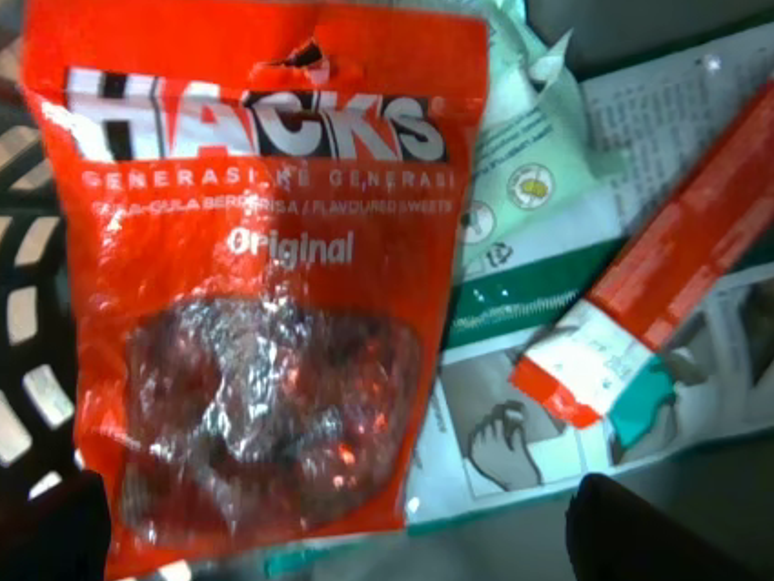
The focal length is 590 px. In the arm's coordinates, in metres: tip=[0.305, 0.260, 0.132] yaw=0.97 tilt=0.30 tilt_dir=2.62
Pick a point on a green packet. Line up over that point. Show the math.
Green packet: at (538, 166)
Spot straight below the gripper: (335, 387)
Gap right in the picture ≈ 0.057 m
Gap up in the picture ≈ 0.058 m
Picture right, in the arm's axes = (cos(yaw), sin(yaw)) = (cos(0.97), sin(0.97)) = (0.565, 0.825)
Picture up, in the arm's axes = (-sin(yaw), cos(yaw)) = (-0.825, 0.565)
Move = gap right · picture right + gap up · picture up = 0.057 · (0.565, 0.825) + 0.058 · (-0.825, 0.565) = (-0.016, 0.080) m
Target = tip + move = (0.305, 0.260) + (-0.016, 0.080) = (0.289, 0.340) m
Length of the move = √((-0.016)² + 0.080²) = 0.082 m
Already lined up (within 0.02 m)? 0.082 ≥ 0.02, so no
